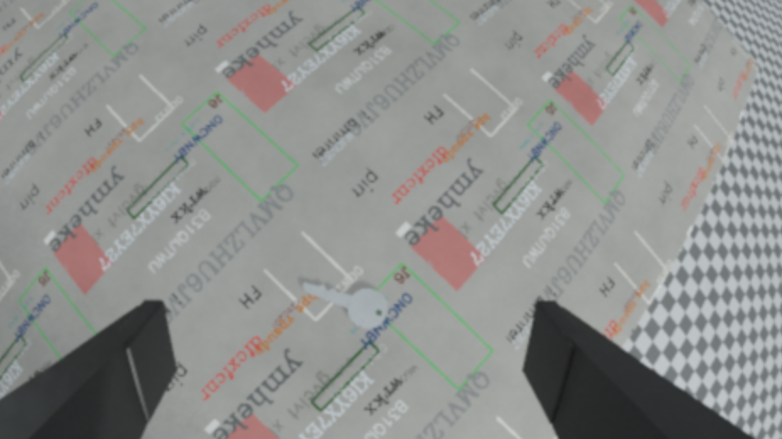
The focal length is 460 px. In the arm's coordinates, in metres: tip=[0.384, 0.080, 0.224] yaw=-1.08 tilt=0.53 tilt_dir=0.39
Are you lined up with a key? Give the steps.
Key: at (355, 304)
Where the gripper would land: (333, 332)
Error right in the picture ≈ 0.014 m
Error up in the picture ≈ 0.018 m
Picture right, in the arm's axes = (cos(yaw), sin(yaw)) = (cos(-1.08), sin(-1.08)) = (0.471, -0.882)
Picture up, in the arm's axes = (-sin(yaw), cos(yaw)) = (0.882, 0.471)
Move = error right × picture right + error up × picture up = 0.014 × (0.471, -0.882) + 0.018 × (0.882, 0.471) = (0.022, -0.004) m
Target = tip + move = (0.384, 0.080) + (0.022, -0.004) = (0.406, 0.076) m
Distance to move = √(0.022² + (-0.004)²) = 0.022 m
Lined up (within 0.02 m)? 0.022 ≥ 0.02, so no
